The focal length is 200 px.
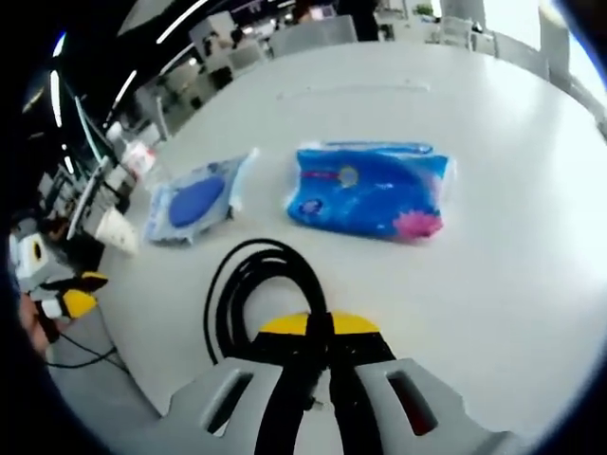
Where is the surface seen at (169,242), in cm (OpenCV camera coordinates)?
(-20.0, 2.8, 22.5)

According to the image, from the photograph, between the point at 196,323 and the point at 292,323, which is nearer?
the point at 292,323

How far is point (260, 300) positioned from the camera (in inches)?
5.86

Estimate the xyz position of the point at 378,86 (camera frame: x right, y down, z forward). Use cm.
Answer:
(11.5, -24.0, 28.3)

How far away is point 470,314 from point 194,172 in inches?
14.70

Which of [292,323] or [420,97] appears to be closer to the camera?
[292,323]

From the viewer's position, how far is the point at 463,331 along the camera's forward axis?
9.2cm

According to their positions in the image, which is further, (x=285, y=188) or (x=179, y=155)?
(x=179, y=155)

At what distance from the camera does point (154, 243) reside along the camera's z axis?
0.239 meters

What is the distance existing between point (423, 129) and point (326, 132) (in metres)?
0.123

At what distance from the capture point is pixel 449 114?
0.203 meters

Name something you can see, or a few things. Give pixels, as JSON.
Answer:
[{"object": "coiled black cable", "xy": [256, 294]}]

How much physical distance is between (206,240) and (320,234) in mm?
132

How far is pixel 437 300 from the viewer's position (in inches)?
4.37

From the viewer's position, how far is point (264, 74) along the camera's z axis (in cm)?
57.6

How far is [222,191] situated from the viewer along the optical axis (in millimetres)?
222

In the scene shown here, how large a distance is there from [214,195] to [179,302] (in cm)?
13.3

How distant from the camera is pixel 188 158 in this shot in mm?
348
